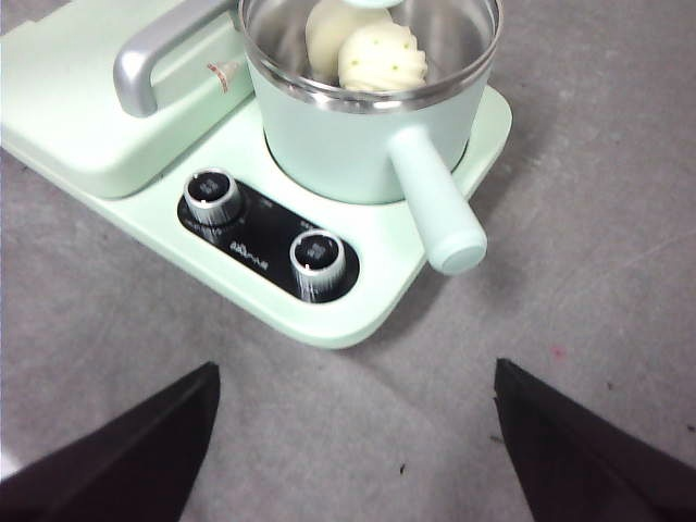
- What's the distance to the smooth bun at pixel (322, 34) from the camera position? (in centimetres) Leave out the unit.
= 32.8
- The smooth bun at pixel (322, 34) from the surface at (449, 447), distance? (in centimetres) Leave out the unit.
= 28.1
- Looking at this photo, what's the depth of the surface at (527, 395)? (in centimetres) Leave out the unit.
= 10.1
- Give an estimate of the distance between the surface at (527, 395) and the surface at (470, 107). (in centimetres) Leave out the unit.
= 23.4
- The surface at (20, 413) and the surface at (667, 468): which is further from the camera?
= surface at (20, 413)
